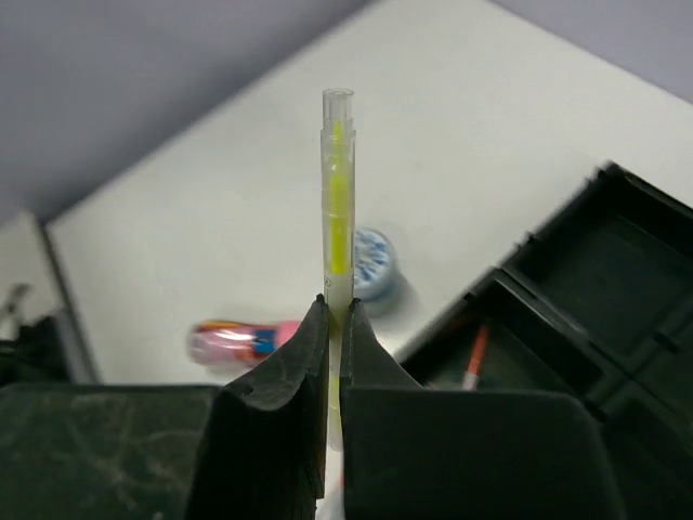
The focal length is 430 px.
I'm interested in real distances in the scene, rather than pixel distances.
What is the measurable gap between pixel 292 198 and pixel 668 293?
39.9 cm

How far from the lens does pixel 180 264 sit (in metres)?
0.513

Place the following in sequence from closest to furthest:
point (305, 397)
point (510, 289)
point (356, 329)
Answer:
point (305, 397) < point (356, 329) < point (510, 289)

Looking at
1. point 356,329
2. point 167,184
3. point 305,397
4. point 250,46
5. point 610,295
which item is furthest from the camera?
point 250,46

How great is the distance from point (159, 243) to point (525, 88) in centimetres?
49.7

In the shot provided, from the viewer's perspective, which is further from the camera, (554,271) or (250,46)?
(250,46)

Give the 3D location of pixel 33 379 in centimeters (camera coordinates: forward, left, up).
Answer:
(42.7, 32.8, -12.5)

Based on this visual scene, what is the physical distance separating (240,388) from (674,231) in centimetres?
43.4

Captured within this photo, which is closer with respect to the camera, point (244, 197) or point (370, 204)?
point (370, 204)

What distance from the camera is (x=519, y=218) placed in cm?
44.4

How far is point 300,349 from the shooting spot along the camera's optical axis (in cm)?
9.9

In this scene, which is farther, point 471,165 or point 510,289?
point 471,165

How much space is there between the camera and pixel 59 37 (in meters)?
0.500

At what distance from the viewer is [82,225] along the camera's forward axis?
1.912 feet

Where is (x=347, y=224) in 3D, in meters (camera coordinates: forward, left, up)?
(0.120, 0.003, 0.009)

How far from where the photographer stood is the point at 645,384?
0.280 metres

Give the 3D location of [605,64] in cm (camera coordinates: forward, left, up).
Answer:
(51.1, -30.4, 23.4)

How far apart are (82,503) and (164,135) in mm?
713

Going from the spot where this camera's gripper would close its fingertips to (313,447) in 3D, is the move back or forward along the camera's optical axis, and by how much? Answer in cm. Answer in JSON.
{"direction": "back", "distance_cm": 7.5}

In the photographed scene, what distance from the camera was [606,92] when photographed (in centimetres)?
49.1

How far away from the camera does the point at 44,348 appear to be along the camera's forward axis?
0.486 metres

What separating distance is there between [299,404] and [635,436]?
0.355m

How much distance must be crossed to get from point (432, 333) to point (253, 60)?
54.0 centimetres

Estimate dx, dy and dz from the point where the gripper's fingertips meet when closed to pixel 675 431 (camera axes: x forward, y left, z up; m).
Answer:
(0.116, -0.207, -0.091)

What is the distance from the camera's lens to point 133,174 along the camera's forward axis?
1.996 ft

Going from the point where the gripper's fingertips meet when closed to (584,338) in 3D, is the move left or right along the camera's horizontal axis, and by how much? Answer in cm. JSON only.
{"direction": "right", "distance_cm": 17.0}

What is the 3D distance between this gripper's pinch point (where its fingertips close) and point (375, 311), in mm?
267
